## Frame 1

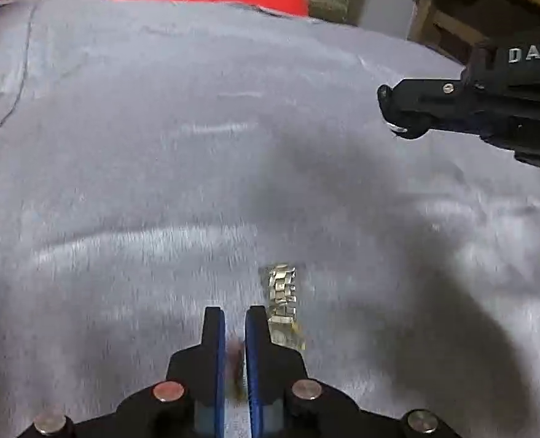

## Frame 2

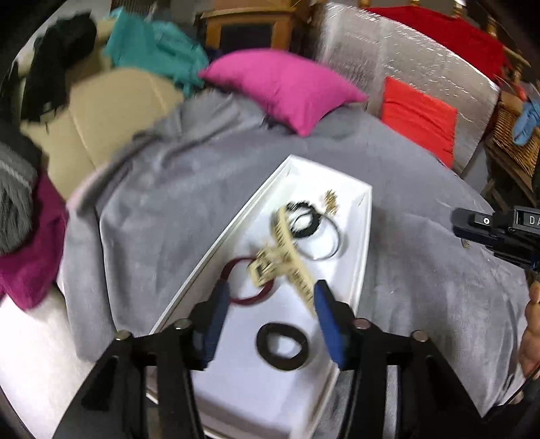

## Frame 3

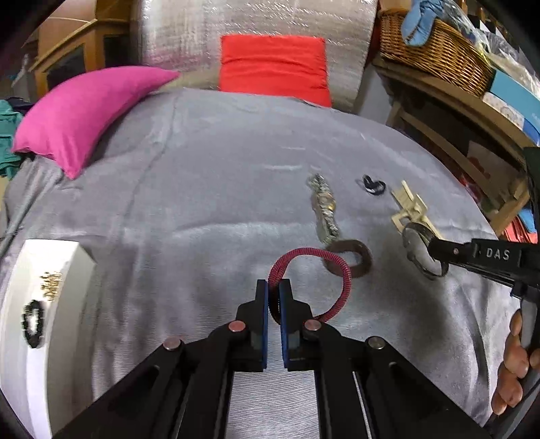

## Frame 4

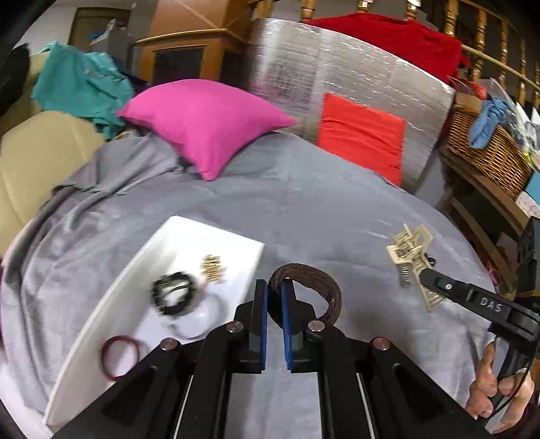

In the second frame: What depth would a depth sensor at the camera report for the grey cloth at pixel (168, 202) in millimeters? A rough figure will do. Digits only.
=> 278
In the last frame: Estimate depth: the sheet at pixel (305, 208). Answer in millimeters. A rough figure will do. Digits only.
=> 454
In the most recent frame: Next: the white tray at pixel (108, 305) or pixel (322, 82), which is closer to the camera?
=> white tray at pixel (108, 305)
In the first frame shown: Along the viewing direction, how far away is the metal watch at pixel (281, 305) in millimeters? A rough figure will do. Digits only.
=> 199
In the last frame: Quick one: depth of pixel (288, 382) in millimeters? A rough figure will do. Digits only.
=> 173
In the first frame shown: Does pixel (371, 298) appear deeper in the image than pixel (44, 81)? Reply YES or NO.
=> NO
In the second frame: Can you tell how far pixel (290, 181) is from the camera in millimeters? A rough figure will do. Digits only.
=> 315
